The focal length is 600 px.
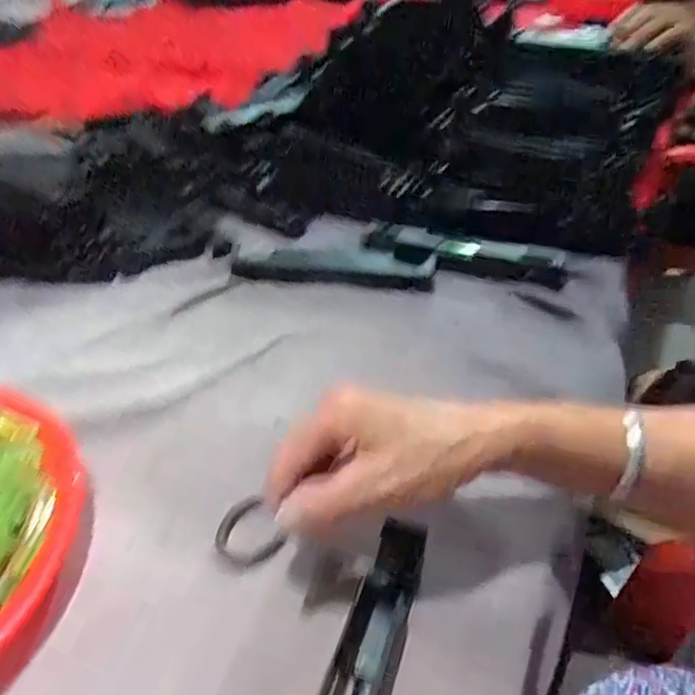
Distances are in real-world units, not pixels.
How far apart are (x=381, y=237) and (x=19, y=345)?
1.136 feet

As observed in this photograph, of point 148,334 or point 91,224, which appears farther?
point 91,224

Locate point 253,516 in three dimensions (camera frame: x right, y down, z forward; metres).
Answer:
(-0.057, 0.103, 0.365)

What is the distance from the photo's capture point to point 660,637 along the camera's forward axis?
43.2cm

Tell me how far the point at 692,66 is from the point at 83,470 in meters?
0.77

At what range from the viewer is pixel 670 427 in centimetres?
32.7

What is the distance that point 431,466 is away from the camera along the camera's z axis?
29.0 cm

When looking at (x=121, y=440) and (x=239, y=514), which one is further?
(x=121, y=440)

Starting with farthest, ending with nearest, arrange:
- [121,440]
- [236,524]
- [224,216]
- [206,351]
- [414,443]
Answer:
[224,216]
[206,351]
[121,440]
[236,524]
[414,443]

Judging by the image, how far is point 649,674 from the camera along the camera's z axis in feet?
1.27

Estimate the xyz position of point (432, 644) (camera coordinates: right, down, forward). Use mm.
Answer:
(47, 162, 329)

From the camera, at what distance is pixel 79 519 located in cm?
36.4

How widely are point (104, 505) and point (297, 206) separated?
1.291 ft

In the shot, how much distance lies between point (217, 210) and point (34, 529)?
39.5 centimetres

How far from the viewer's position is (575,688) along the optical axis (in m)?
0.39

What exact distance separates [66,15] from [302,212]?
1169mm

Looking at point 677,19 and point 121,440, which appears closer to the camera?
point 121,440

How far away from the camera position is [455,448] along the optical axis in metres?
0.29

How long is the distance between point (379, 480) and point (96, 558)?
188 millimetres

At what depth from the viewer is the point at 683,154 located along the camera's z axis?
89.4 centimetres

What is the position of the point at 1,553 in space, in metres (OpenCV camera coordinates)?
(-0.198, 0.118, 0.343)

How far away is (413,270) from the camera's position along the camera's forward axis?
561mm

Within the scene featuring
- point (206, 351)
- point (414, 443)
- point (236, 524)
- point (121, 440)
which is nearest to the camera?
point (414, 443)
